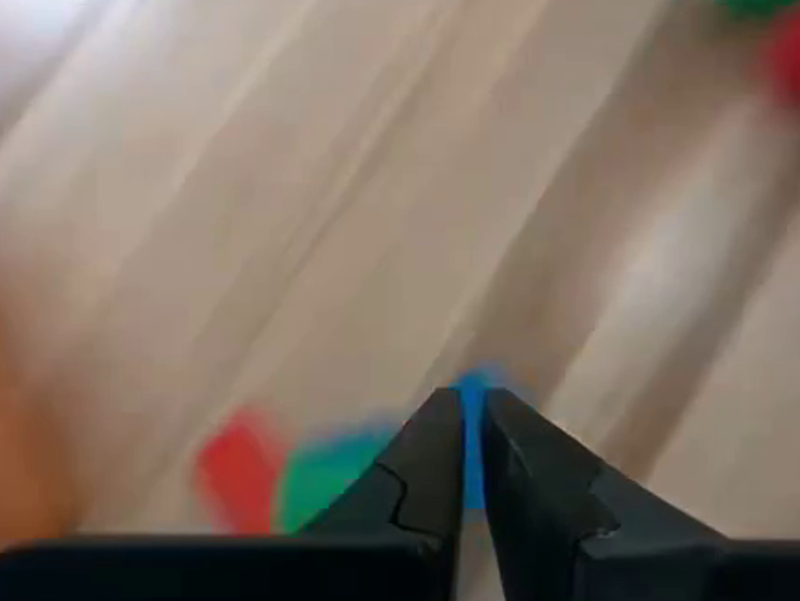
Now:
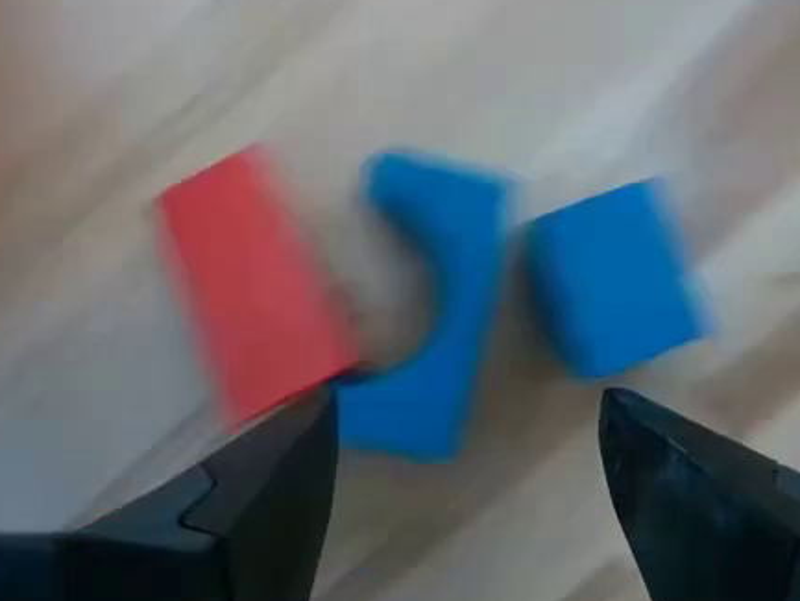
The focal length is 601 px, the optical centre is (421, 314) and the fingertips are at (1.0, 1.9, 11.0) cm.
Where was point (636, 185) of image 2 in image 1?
[465, 379]
